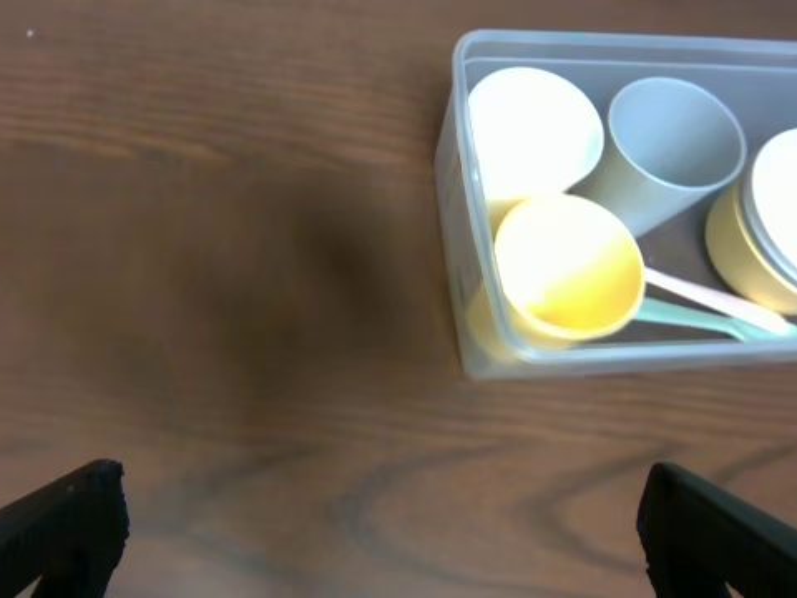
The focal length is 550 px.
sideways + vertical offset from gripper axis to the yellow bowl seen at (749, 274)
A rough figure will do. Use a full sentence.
The in-plane displacement from the gripper axis to the yellow bowl seen at (749, 274) amounts to 23 cm right and 6 cm down.

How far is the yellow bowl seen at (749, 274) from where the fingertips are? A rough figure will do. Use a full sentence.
The separation between the fingertips and the yellow bowl seen at (749, 274) measures 34 cm.

